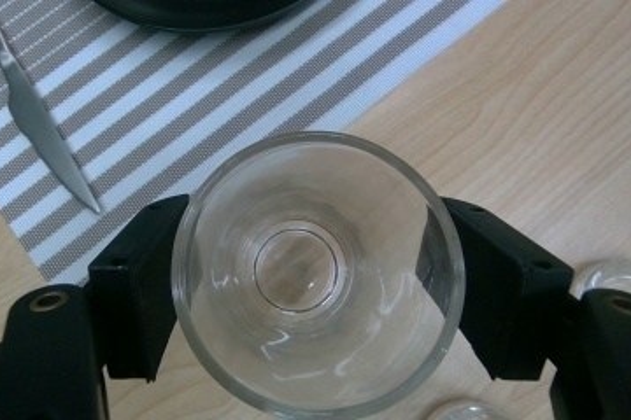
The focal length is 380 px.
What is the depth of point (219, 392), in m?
0.212
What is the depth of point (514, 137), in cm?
22.4
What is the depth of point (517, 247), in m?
0.076
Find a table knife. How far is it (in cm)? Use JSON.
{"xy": [35, 109], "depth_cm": 24.0}
